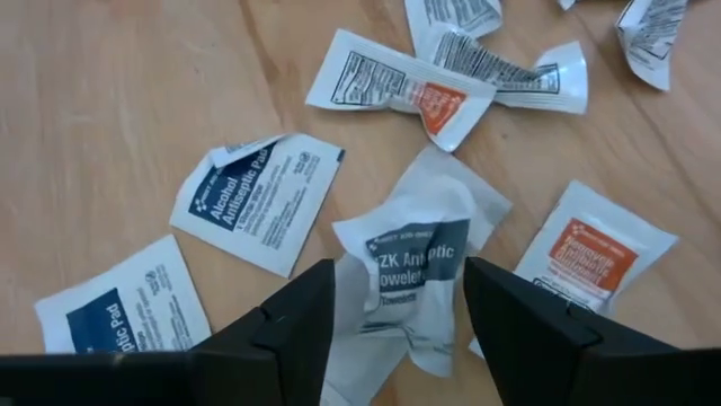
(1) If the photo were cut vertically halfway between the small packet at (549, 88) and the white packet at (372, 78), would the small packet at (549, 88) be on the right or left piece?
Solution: right
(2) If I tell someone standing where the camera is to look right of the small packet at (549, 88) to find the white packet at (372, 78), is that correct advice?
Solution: no
